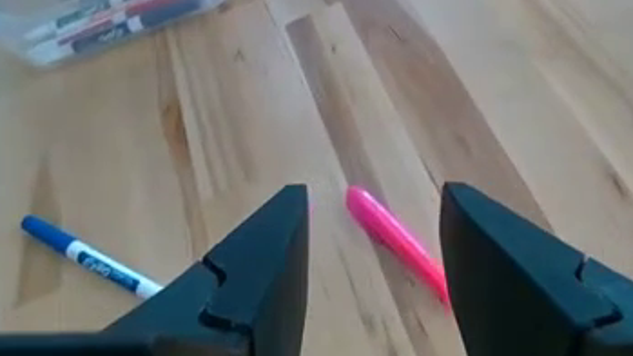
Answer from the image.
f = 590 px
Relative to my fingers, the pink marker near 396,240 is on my right.
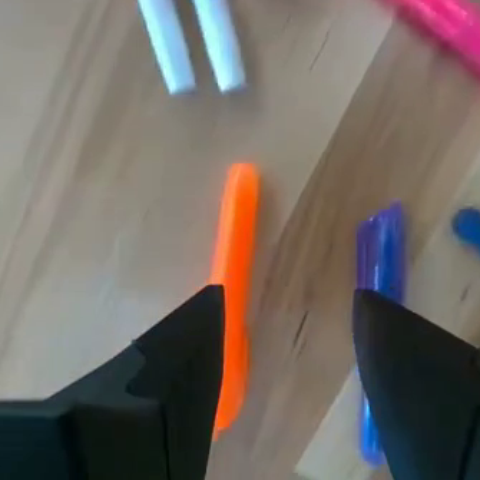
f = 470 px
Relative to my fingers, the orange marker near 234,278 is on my left.
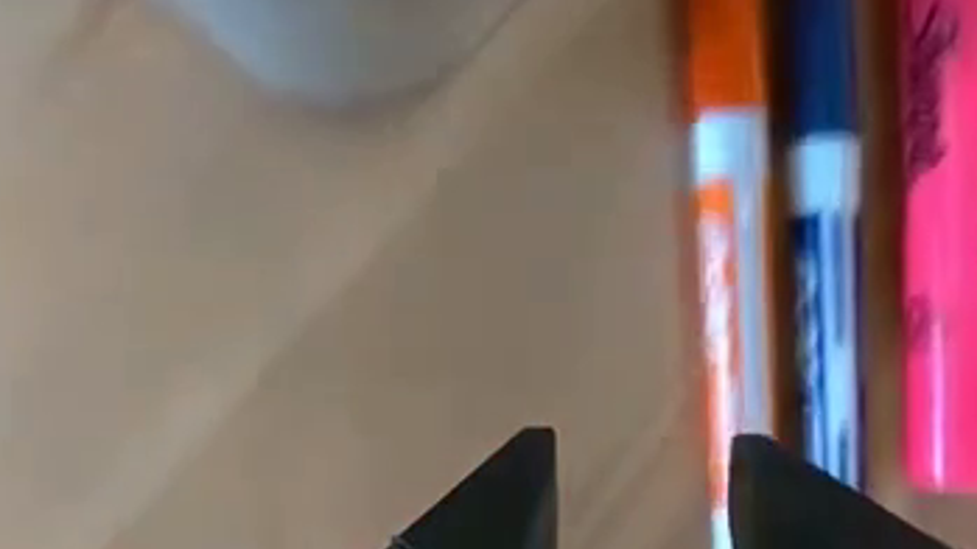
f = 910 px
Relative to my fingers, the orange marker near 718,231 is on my right.
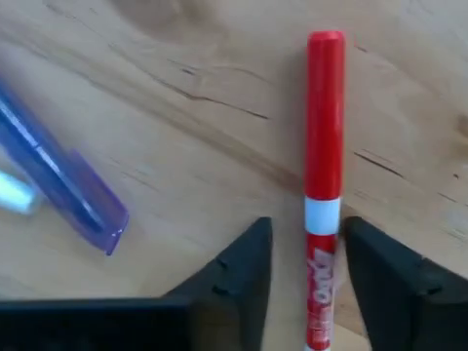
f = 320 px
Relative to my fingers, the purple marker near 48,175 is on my left.
